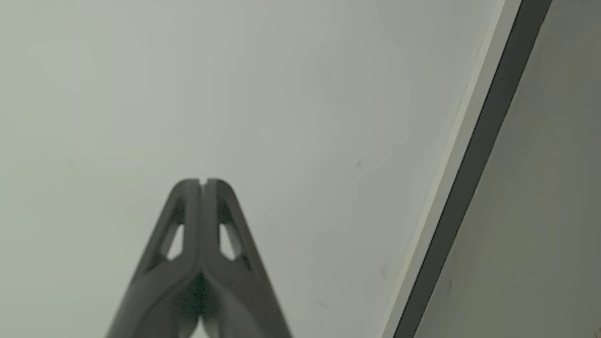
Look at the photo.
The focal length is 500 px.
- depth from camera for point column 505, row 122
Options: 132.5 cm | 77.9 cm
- 77.9 cm
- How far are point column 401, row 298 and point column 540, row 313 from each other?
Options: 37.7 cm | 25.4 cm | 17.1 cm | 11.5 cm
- 25.4 cm
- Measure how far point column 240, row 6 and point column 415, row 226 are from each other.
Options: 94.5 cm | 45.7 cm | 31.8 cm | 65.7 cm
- 45.7 cm
